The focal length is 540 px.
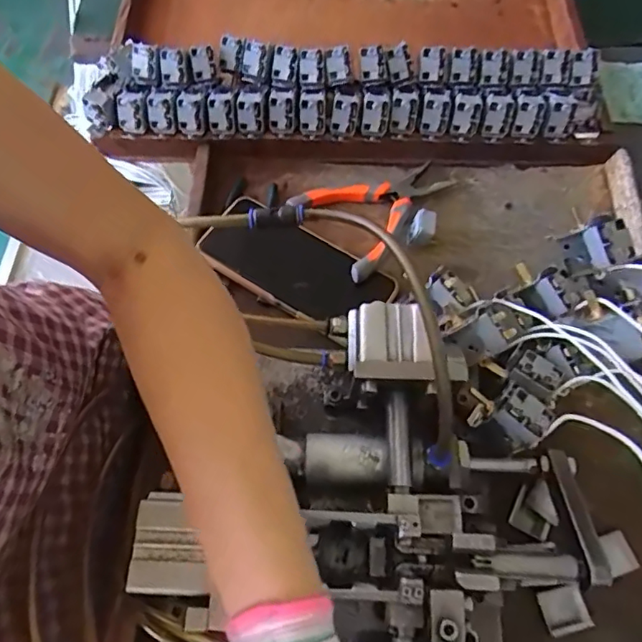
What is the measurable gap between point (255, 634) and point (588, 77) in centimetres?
55.2

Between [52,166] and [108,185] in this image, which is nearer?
[52,166]

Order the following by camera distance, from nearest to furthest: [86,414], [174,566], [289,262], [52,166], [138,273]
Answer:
[52,166], [138,273], [174,566], [86,414], [289,262]

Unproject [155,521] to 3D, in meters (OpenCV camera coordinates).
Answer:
(-0.101, 0.122, 0.327)

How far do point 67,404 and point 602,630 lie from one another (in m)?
0.371

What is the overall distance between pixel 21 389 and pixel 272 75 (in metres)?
0.377

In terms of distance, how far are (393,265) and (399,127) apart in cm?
13.8

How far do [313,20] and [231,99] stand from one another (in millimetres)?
242

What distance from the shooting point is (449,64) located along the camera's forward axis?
0.515 metres

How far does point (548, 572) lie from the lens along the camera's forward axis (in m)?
0.323

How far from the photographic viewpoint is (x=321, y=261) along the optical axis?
18.57 inches

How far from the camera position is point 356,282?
464mm

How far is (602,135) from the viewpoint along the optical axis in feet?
1.738

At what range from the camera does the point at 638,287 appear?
39.0 cm

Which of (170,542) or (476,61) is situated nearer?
(170,542)

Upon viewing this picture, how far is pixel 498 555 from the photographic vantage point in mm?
324

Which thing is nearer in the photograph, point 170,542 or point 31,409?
point 31,409

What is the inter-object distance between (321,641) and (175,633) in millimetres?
161

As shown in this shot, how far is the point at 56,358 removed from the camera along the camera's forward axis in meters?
0.299

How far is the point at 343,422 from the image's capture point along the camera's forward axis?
41.1 centimetres

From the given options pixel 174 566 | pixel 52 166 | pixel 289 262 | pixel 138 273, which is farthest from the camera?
pixel 289 262

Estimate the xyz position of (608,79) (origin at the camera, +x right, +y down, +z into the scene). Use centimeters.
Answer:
(31.2, -26.2, 60.0)

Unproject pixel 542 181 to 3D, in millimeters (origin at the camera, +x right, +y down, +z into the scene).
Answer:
(213, -135, 529)
